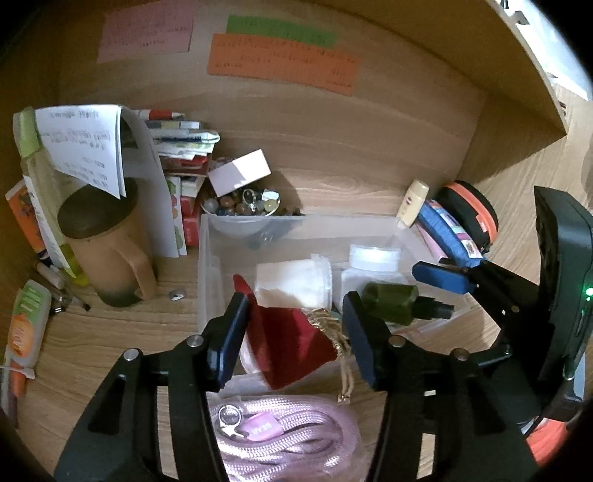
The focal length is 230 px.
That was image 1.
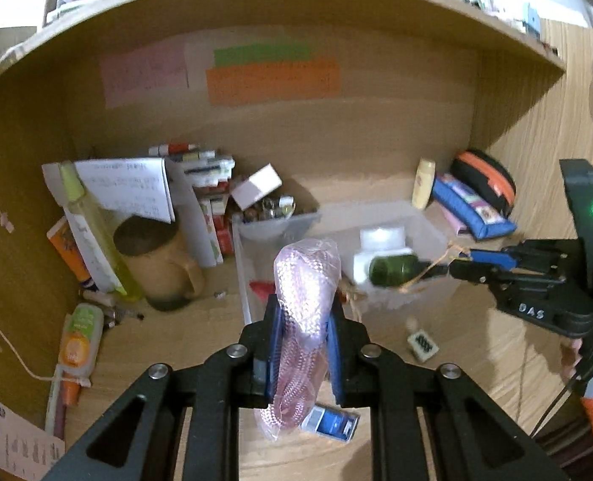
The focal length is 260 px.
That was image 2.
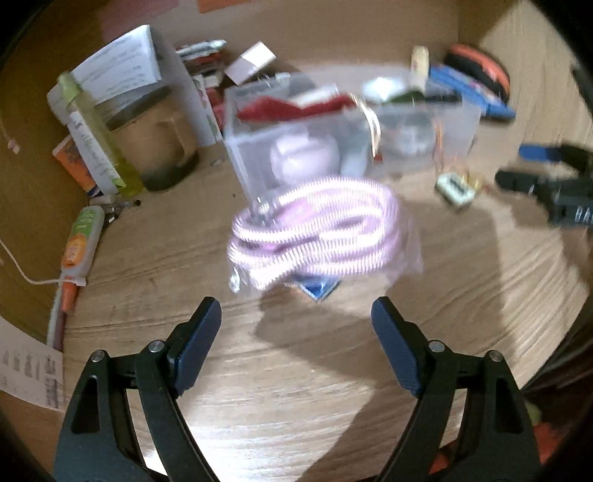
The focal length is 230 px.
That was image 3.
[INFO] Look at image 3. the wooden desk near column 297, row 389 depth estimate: 11.1cm.
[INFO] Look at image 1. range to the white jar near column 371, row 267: 24.8cm.
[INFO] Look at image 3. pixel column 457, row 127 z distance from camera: 16.2cm.
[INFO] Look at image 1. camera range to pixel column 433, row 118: 32.2cm.
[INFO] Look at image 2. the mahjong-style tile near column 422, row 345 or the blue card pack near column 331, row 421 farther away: The mahjong-style tile.
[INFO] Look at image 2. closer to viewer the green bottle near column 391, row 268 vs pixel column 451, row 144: The green bottle near column 391, row 268.
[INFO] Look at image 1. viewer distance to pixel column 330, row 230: 26.8cm.
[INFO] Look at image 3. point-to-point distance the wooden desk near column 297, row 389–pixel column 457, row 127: 25.7cm.
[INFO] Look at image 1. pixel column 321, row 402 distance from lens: 14.2cm.
